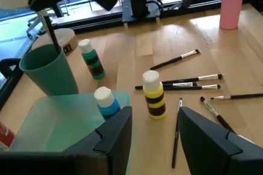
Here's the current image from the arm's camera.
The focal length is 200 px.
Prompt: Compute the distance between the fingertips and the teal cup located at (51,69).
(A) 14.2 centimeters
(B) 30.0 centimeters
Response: (B)

